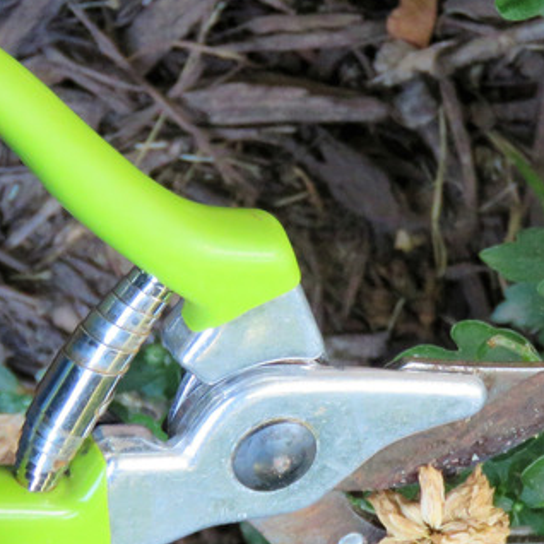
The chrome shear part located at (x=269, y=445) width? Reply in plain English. 2.5 cm
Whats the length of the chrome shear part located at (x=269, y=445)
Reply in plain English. It measures roughly 6.7 cm.
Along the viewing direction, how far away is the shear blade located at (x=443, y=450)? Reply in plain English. 32.8 cm.
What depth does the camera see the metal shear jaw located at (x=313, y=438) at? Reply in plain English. I'd say 31.1 cm.
